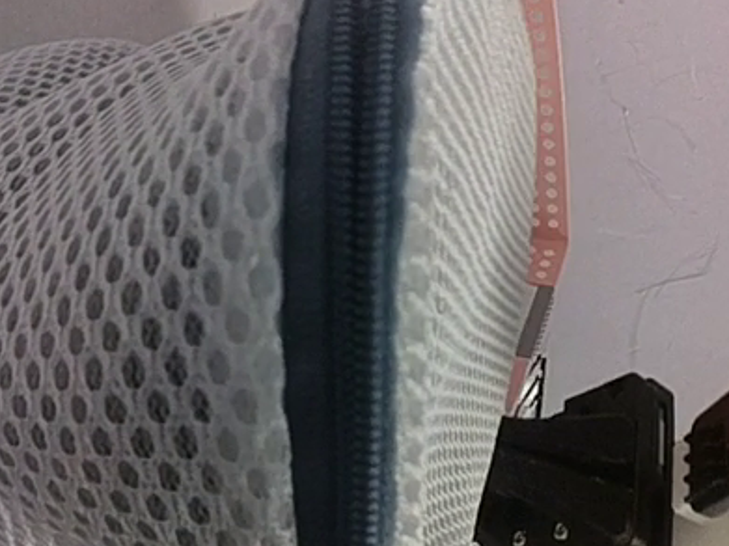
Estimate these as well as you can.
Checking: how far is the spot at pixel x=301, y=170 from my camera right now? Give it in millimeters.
Measured from the camera, the spot at pixel x=301, y=170 is 52 mm away.

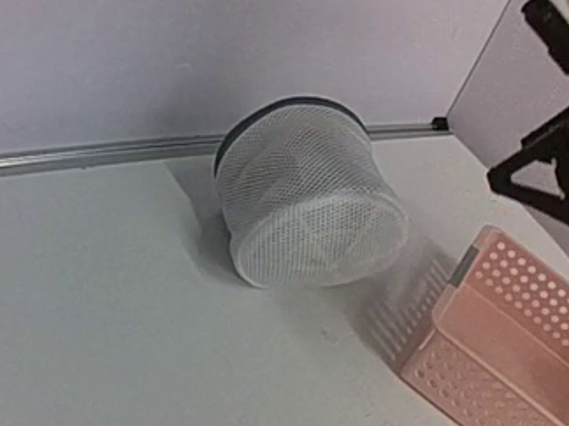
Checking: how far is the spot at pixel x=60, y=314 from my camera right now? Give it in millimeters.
Measured from the camera, the spot at pixel x=60, y=314 is 469 mm away.

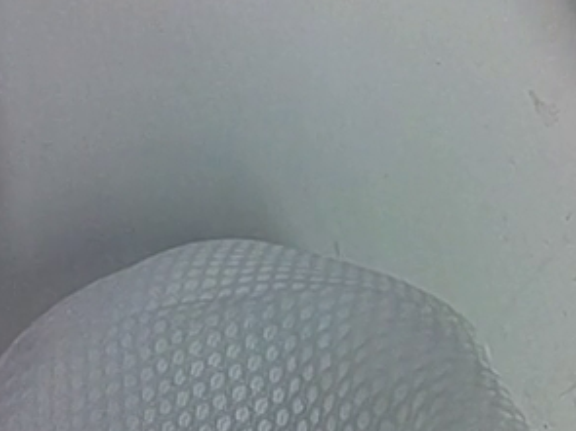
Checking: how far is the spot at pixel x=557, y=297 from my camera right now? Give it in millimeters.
Measured from the camera, the spot at pixel x=557, y=297 is 287 mm away.

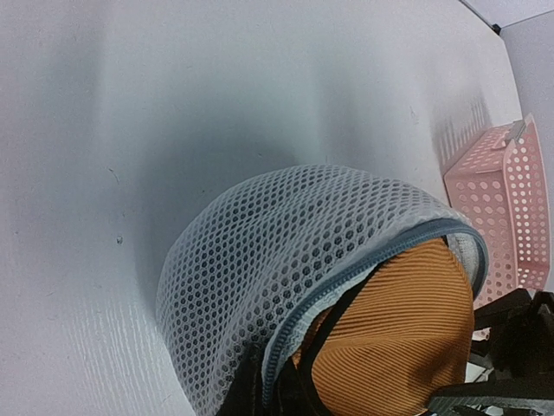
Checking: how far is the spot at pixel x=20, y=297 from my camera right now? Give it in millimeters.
Measured from the camera, the spot at pixel x=20, y=297 is 133 mm away.

